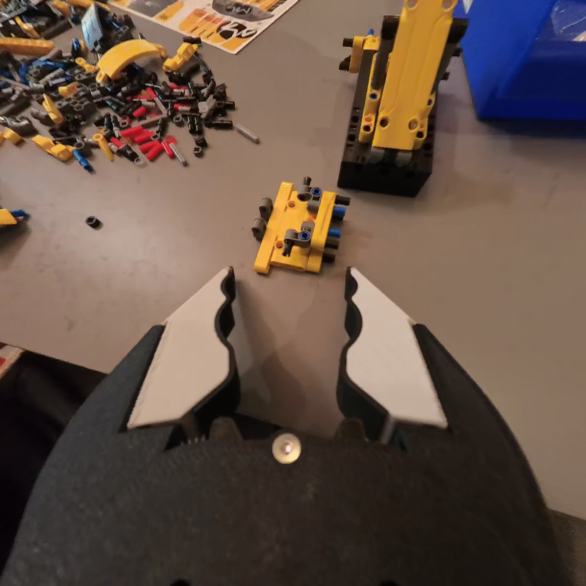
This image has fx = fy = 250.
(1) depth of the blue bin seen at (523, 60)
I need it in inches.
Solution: I'd say 5.8 in.
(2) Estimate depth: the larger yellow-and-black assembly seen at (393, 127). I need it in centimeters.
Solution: It's 14.1 cm away.
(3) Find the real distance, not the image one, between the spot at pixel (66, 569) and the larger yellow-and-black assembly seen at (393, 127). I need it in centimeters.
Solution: I'd say 19.6 cm.
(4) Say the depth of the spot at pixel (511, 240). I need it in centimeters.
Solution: Roughly 16.2 cm from the viewpoint.
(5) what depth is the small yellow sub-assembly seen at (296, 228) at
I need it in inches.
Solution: Approximately 6.3 in.
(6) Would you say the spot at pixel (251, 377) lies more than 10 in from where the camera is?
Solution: Nope.
